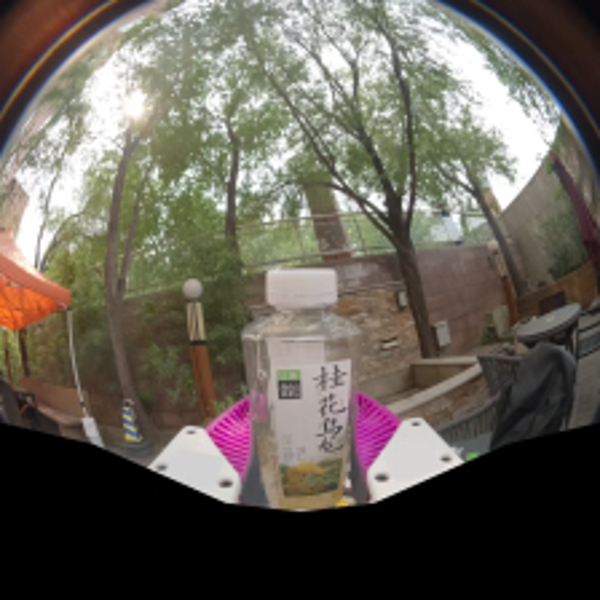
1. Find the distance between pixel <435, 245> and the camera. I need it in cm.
Pixel <435, 245> sits 384.0 centimetres from the camera.
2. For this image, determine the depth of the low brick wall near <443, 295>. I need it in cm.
Relative to the camera, the low brick wall near <443, 295> sits at a depth of 361.4 centimetres.
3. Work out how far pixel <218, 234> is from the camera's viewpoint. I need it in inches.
Looking through the camera, pixel <218, 234> is about 107.9 inches away.
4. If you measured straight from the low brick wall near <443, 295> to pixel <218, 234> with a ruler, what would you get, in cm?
The direct distance between the low brick wall near <443, 295> and pixel <218, 234> works out to 374.8 centimetres.
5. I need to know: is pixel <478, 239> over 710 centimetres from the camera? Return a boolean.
False
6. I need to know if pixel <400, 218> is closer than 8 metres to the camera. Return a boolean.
True
